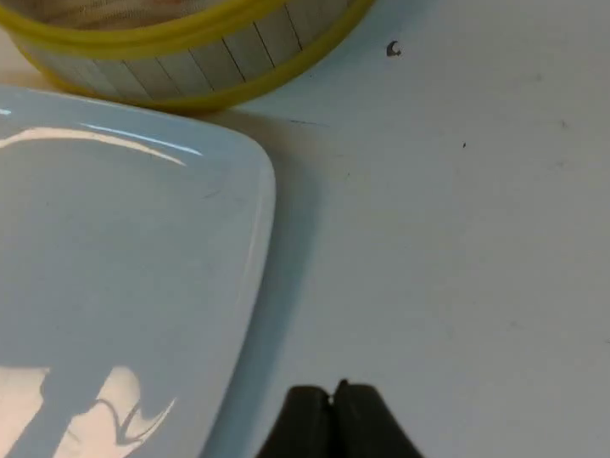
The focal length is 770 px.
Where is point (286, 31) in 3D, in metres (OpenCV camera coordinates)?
(-0.010, -0.102, 0.400)

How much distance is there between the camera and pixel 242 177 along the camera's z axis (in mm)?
406

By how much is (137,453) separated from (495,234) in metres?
0.20

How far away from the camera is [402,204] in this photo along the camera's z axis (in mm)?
391

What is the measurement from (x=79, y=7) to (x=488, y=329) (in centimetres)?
29.3

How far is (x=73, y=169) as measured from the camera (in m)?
0.44

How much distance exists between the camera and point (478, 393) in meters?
0.35

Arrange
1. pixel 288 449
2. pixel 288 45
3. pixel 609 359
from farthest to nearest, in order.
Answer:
pixel 288 45 → pixel 609 359 → pixel 288 449

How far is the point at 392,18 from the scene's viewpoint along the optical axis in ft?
1.43

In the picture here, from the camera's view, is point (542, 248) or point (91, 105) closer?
point (542, 248)

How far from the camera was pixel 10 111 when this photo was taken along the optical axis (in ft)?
1.50

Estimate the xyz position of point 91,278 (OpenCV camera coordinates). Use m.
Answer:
(-0.114, 0.026, 0.411)

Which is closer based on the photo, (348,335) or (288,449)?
(288,449)

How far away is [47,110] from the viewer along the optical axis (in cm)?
45.1

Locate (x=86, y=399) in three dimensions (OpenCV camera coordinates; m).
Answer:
(-0.110, 0.086, 0.385)

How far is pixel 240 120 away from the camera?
1.420ft

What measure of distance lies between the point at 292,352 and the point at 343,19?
18.2cm

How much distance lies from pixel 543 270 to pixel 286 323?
0.411 feet

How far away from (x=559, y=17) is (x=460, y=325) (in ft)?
0.58

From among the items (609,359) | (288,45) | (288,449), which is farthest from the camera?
(288,45)

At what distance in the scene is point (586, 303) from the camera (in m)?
0.35

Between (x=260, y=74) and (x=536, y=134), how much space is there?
150 millimetres
